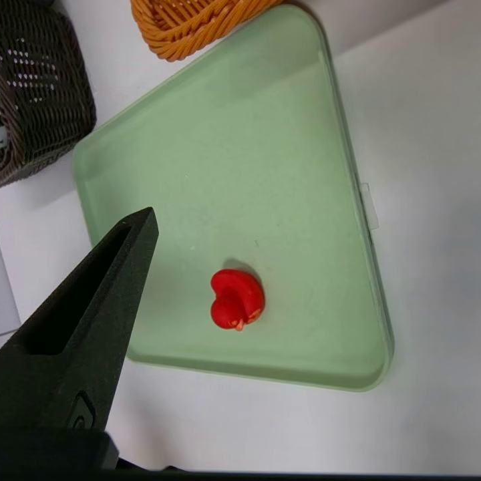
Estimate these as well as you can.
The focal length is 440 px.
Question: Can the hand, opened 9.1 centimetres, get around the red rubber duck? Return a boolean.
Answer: True

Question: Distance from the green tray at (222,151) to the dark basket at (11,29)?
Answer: 25.3 centimetres

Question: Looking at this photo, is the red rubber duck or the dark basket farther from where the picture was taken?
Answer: The dark basket

